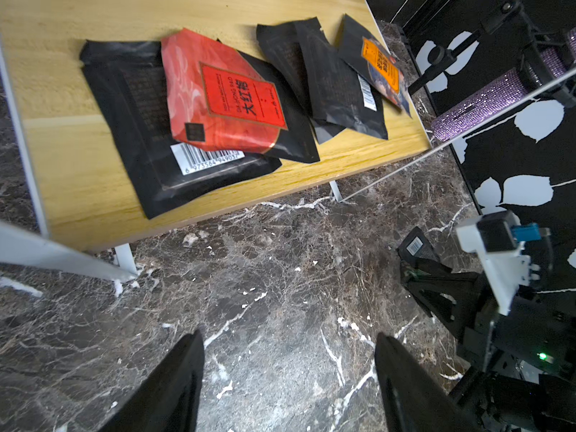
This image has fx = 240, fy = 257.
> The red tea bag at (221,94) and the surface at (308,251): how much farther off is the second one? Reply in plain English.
Around 20.0 cm deeper.
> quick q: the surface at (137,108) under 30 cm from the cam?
yes
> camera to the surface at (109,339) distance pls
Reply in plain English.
Maybe 22.8 cm.
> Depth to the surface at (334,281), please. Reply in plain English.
34.2 cm, roughly.
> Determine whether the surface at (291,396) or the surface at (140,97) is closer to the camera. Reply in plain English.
The surface at (140,97) is closer.
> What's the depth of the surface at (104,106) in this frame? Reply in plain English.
12.1 cm, roughly.
